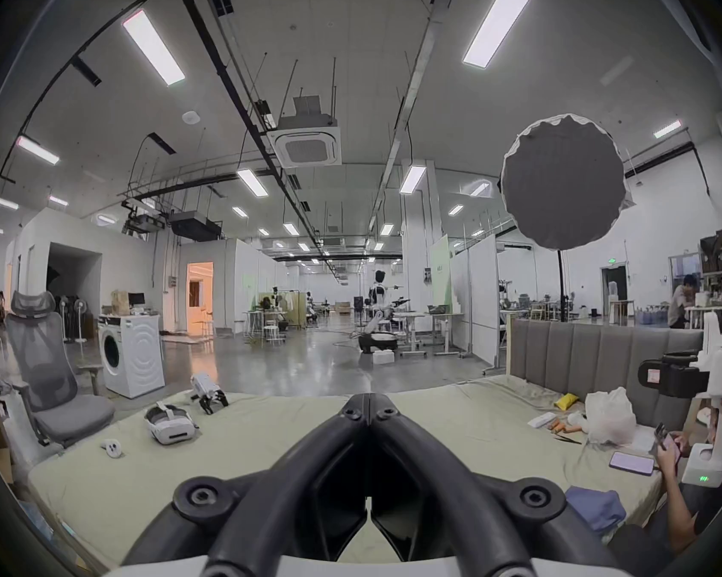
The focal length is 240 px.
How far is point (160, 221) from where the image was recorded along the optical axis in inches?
222.10

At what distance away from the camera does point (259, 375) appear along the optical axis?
312.3 centimetres

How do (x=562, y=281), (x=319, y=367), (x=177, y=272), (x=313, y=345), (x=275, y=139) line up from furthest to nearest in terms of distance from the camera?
(x=177, y=272)
(x=313, y=345)
(x=319, y=367)
(x=275, y=139)
(x=562, y=281)

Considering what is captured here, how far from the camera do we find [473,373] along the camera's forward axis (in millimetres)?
2791

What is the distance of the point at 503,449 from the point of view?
577 millimetres

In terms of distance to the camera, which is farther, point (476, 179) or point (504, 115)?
point (476, 179)

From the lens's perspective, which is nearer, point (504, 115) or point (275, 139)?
point (275, 139)

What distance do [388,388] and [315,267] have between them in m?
5.91

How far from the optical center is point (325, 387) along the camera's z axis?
2.73 meters

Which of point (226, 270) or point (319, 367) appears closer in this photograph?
point (319, 367)

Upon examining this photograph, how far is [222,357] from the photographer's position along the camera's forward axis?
4.01 m

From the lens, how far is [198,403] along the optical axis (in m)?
0.95

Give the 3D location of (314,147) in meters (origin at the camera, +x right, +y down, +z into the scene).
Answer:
(-0.705, -2.121, 3.216)

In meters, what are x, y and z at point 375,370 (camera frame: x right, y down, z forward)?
(0.214, 1.189, 3.394)

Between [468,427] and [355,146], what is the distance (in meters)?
6.72

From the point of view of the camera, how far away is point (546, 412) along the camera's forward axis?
2.363ft

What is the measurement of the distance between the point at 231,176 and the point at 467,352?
228.14 inches

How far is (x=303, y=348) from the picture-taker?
505.7 centimetres

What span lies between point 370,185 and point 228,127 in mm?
4785

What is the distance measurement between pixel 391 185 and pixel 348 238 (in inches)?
95.92

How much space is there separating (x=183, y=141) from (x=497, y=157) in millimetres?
8775

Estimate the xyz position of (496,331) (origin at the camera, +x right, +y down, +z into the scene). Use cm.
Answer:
(173.1, 54.5, 275.5)

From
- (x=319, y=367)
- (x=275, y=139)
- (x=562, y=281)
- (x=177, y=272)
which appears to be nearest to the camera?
(x=562, y=281)
